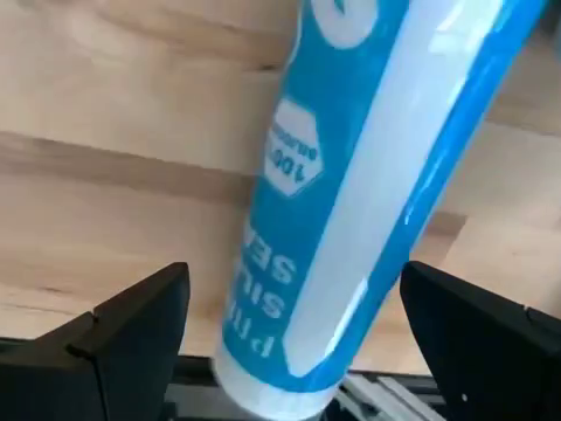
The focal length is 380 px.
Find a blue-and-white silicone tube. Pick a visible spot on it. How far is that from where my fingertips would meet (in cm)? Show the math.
Where the fingertips would meet: at (301, 274), depth ≈ 10.9 cm
Blue-and-white silicone tube: at (376, 188), depth ≈ 7.9 cm
Ahead = object depth − fingertip depth = 7.9 − 10.9 = -3.0 cm
Right of the fingertips ≈ 1.3 cm
Down from the fingertips ≈ -2.3 cm
Distance = √(ahead² + right² + down²) = √((-3.0)² + 1.3² + (-2.3)²) = 4.0 cm
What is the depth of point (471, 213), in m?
0.138
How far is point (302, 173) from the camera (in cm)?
8.3
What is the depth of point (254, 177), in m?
0.125
